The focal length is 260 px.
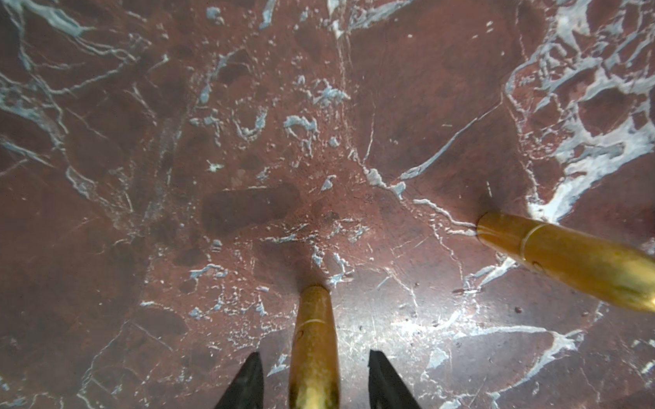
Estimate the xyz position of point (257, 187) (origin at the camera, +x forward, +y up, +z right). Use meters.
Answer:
(0.136, 0.008, -0.037)

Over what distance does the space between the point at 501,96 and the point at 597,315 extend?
0.131m

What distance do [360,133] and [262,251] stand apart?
7.8 cm

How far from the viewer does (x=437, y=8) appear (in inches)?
5.13

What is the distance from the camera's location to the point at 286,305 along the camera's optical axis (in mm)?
145

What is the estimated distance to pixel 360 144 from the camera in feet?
0.447

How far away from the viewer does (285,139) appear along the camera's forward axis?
134 millimetres

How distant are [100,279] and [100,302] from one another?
0.042ft

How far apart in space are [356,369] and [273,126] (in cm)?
13.7

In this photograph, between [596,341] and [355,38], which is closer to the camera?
[355,38]

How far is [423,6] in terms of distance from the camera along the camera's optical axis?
0.130 meters

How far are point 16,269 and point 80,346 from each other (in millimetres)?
53

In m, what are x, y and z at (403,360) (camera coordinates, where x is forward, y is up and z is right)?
(0.153, -0.086, 0.044)

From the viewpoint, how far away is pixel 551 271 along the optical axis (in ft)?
0.340

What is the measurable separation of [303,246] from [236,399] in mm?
79

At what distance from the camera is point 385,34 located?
0.130m

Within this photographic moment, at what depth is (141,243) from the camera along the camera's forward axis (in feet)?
0.450

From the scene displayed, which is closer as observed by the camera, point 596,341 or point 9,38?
point 9,38

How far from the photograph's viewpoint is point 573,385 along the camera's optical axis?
160 mm

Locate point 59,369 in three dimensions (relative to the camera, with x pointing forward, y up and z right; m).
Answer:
(0.144, -0.091, -0.159)
